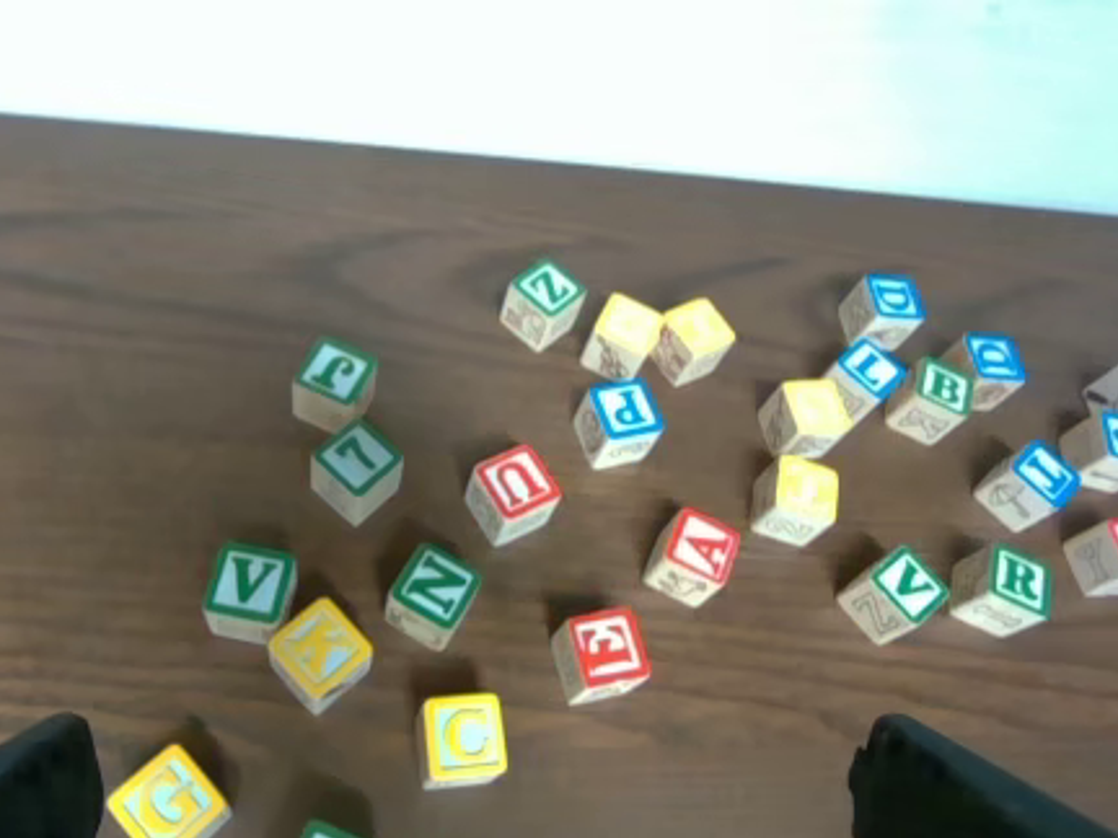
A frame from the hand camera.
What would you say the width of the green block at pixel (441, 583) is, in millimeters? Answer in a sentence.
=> Edge to edge, the green block at pixel (441, 583) spans 29 millimeters.
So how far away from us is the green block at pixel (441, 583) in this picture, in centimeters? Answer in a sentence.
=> From where the picture was taken, the green block at pixel (441, 583) is about 34.6 centimeters away.
